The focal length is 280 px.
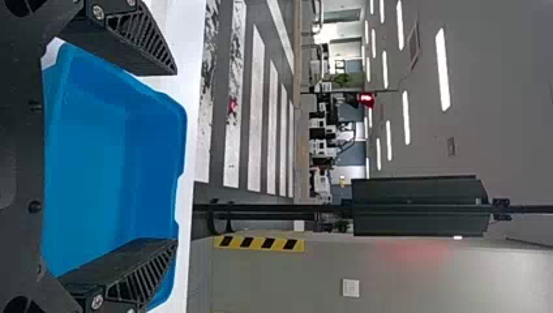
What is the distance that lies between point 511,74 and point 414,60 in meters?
2.462

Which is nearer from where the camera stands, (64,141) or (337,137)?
(64,141)

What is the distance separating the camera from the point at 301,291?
2.252 metres

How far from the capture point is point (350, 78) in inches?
260.03

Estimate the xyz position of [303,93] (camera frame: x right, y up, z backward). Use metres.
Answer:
(0.550, 1.500, -6.833)

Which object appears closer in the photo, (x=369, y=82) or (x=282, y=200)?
(x=282, y=200)

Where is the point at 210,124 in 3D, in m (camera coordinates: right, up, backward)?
(-0.608, 0.269, -2.469)

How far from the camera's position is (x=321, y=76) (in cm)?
670.7

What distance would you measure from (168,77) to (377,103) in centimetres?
656.0

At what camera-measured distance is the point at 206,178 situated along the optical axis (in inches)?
93.19

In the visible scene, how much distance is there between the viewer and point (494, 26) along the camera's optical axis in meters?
2.928

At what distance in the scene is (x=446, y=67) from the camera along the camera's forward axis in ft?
12.772

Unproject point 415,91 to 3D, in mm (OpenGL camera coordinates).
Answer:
(2379, 1120, -4969)

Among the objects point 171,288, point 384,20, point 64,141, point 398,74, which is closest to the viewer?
point 64,141

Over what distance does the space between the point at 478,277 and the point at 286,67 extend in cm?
477.7

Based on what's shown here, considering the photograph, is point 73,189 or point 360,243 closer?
point 73,189

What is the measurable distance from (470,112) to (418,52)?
6.459ft

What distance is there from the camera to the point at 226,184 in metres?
2.773

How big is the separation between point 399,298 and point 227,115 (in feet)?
7.133

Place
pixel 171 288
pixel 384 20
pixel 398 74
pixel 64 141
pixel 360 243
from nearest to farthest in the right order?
pixel 64 141 < pixel 171 288 < pixel 360 243 < pixel 398 74 < pixel 384 20

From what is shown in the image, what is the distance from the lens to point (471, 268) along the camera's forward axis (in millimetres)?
2020

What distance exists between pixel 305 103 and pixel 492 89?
4.318 m

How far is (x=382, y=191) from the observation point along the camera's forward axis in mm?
1634
